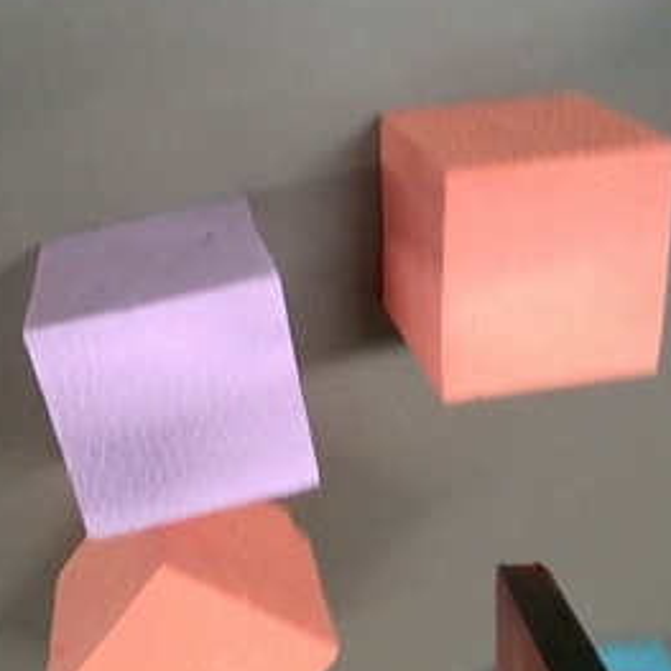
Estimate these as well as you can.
[request] If your gaze crosses the photo side to side and lands on the purple block near (156, 327) earlier than the orange block near (531, 205), which edge is it heading toward, left or right?
[reply] Right
[request] If the image were flipped left-to-right, on which side of the orange block near (531, 205) would the purple block near (156, 327) be, left or right?
[reply] Right
[request] Treated as a south-up map, would the purple block near (156, 327) lie to the north of the orange block near (531, 205)?
[reply] Yes
